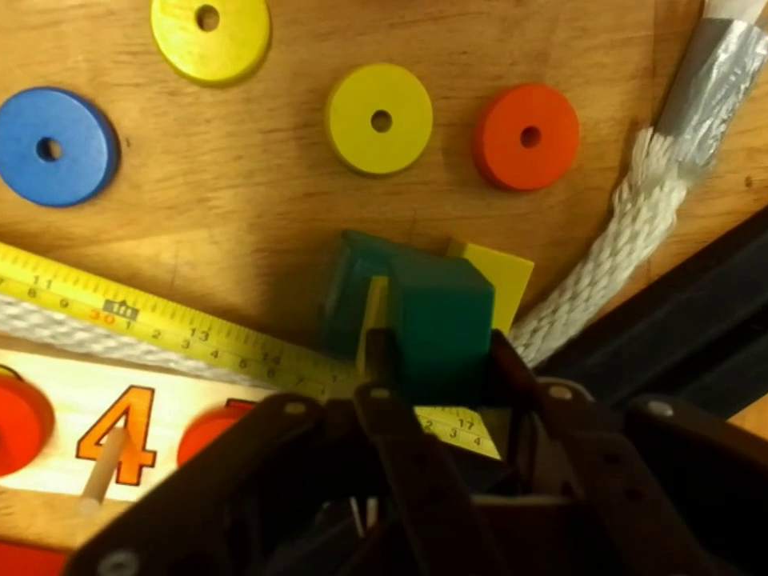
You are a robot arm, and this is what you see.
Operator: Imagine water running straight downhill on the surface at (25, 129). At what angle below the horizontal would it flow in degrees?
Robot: 2
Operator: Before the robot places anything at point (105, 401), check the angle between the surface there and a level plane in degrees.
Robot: 1
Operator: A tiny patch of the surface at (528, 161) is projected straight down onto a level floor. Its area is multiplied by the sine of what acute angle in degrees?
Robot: 89
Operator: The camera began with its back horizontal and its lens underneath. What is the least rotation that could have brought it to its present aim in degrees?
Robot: 20
